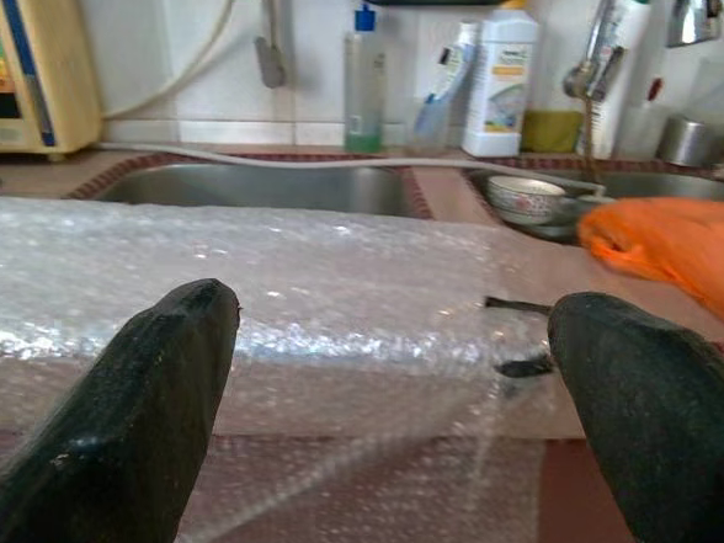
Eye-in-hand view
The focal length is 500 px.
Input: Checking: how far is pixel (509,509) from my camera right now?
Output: 36.5 centimeters
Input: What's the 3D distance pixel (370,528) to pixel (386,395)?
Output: 14.9 centimeters
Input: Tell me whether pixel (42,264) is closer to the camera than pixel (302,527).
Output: yes
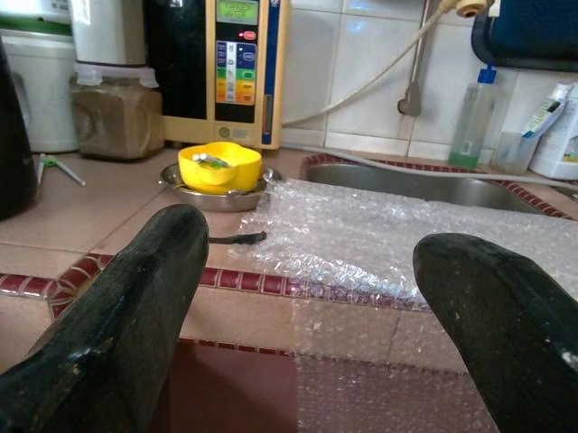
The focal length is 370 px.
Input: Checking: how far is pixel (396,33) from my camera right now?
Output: 73.9 centimeters
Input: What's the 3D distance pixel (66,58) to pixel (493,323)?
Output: 67.6 centimeters
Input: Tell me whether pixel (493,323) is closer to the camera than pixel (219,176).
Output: yes
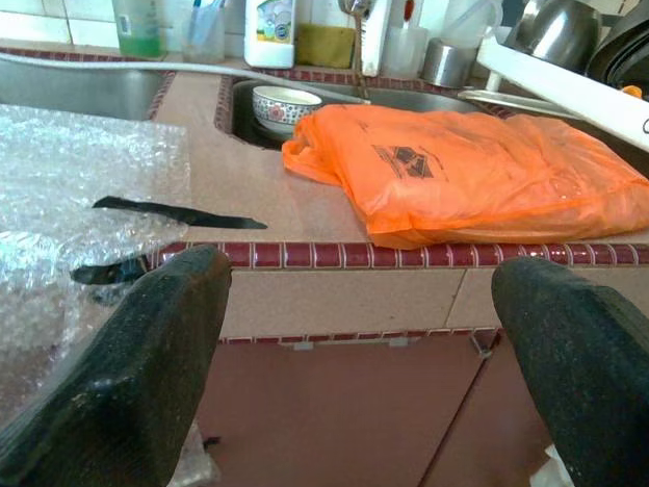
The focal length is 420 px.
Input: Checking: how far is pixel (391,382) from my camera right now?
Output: 45.7 centimeters
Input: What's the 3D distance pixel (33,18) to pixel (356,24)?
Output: 51.1 centimeters
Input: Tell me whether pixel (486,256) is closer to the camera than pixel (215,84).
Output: yes
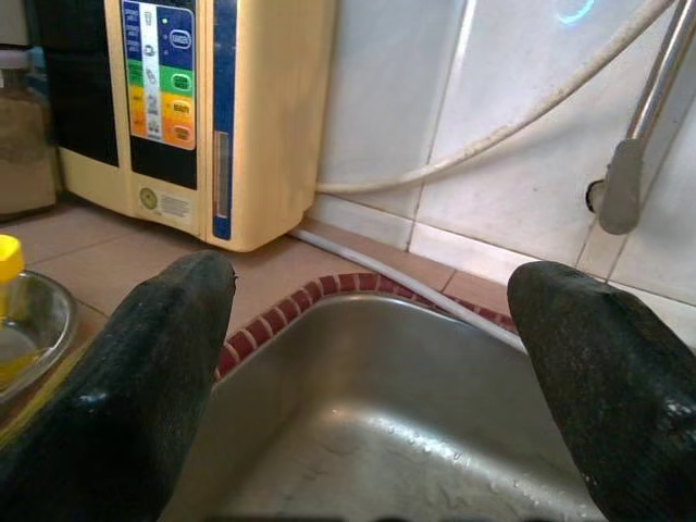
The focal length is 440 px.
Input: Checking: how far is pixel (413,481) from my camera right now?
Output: 40.1 centimeters
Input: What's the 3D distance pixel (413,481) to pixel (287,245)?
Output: 25.5 centimeters
